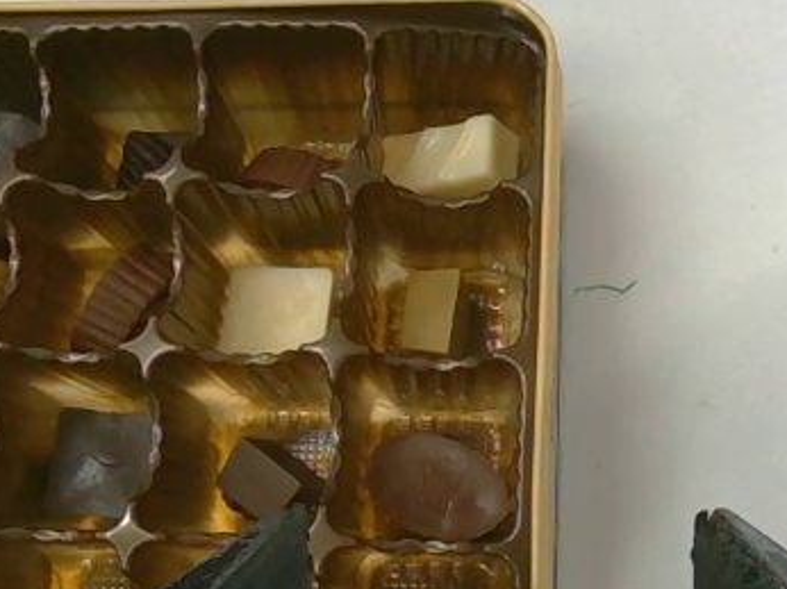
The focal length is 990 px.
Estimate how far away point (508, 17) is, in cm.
23.7
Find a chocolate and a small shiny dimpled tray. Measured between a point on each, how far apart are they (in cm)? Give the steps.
Chocolate: at (437, 483), depth ≈ 24.2 cm
Small shiny dimpled tray: at (183, 289), depth ≈ 23.5 cm
Offset in the image plane ≈ 7.6 cm
Depth offset = 24.2 − 23.5 = 0.7 cm
Straight-line distance = √(offset in the image plane² + depth offset²) = √(7.6² + 0.7²) = 7.6 cm
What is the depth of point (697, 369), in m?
0.270
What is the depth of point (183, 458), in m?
0.239
